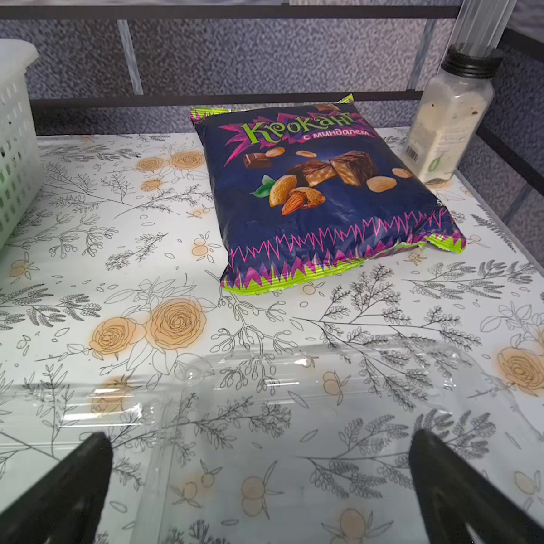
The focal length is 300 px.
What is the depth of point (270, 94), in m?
0.410
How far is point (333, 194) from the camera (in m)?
0.231
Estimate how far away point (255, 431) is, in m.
0.161
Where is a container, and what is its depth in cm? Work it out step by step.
Position in the image: (459, 93)
Endpoints: (422, 96), (477, 125)
Size in the image = √((477 - 422)² + (125 - 96)²) = 62 px
Physical size ≈ 5.9 cm
Distance from the camera = focal length · physical size / size in the image = 300 · 5.9 / 62 = 28.5 cm
